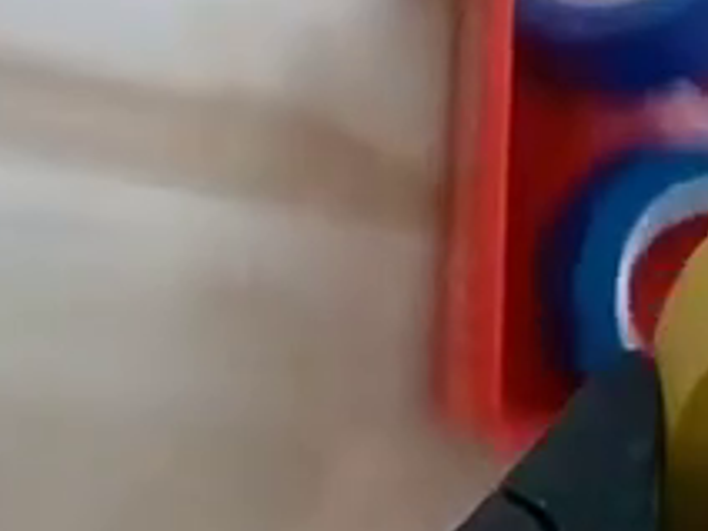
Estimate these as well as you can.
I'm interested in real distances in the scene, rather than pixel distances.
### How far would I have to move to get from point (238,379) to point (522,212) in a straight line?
6.6 cm

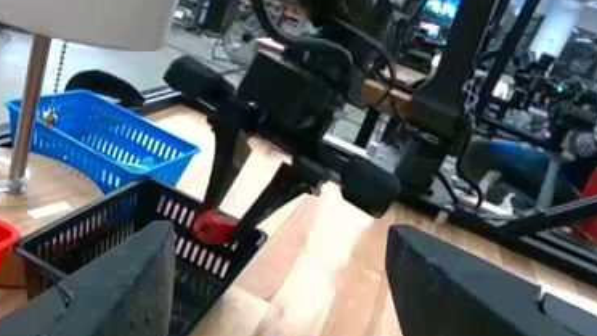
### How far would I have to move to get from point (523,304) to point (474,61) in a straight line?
64.1 cm

